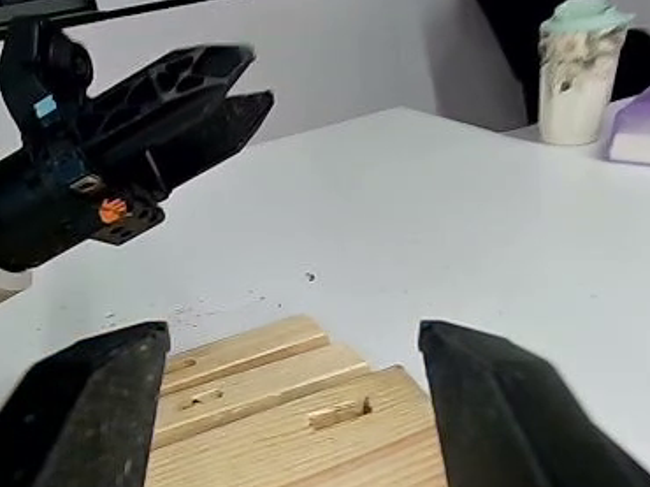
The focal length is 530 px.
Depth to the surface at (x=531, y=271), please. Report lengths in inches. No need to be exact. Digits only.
17

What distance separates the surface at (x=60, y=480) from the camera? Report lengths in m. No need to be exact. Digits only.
0.06

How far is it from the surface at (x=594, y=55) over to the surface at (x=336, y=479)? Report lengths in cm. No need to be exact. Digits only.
57

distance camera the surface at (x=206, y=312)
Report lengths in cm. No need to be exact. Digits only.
45

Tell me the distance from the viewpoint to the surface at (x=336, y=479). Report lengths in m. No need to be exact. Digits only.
0.25

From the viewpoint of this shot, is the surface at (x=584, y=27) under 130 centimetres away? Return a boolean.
True

